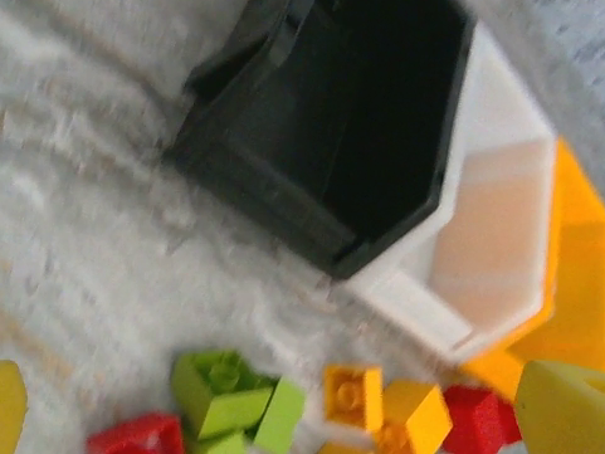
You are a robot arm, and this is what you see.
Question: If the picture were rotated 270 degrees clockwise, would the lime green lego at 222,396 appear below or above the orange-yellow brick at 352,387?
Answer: Below.

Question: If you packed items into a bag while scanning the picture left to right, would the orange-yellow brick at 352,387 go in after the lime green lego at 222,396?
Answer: Yes.

